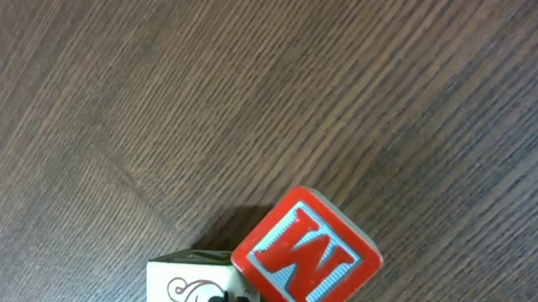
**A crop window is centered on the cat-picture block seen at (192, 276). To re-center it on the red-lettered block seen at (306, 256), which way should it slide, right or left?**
right

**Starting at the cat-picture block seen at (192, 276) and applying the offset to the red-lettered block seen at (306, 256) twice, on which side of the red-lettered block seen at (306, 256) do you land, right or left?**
right

